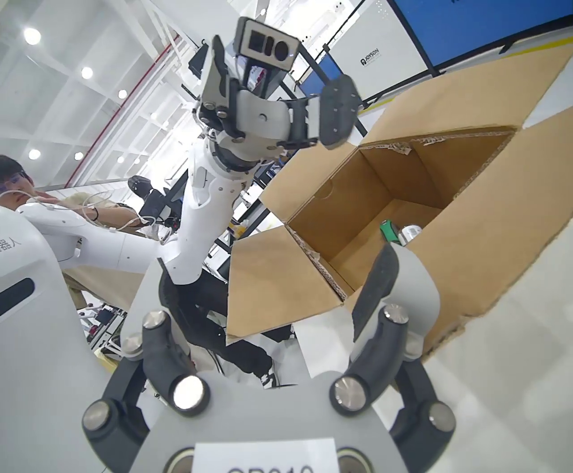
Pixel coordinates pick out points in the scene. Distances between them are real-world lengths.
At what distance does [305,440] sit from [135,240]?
577 millimetres

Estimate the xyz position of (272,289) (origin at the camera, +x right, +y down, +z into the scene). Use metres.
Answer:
(-0.005, 0.064, 0.279)

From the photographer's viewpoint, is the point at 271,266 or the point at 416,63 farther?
the point at 416,63

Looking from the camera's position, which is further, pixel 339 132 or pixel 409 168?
pixel 409 168

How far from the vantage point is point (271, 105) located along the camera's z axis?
0.686 ft

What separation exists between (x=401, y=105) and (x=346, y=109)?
0.304 meters

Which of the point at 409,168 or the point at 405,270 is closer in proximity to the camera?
the point at 405,270

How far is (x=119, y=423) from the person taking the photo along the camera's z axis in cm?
6.1

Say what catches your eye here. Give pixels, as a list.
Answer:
- box (484, 233)

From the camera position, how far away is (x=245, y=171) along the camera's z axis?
0.951 ft

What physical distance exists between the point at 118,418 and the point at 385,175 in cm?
53.4

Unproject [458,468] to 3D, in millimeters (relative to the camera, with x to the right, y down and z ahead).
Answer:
(175, 215, 182)

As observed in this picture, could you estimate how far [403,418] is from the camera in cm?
7.1

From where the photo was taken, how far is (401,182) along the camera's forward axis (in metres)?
0.444

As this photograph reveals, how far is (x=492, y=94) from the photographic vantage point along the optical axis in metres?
0.224

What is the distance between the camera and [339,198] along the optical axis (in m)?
0.501

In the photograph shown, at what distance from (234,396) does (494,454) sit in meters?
0.282

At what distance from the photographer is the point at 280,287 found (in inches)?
10.88
